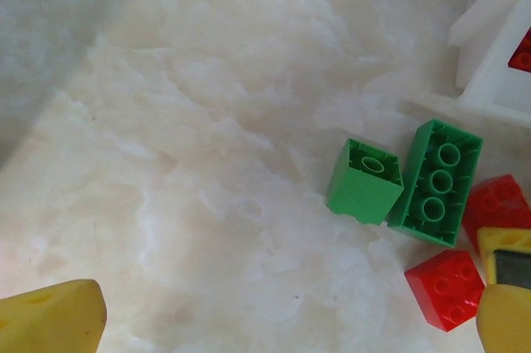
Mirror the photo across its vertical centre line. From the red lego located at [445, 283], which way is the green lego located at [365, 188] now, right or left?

Right

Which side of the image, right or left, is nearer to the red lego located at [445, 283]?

Right

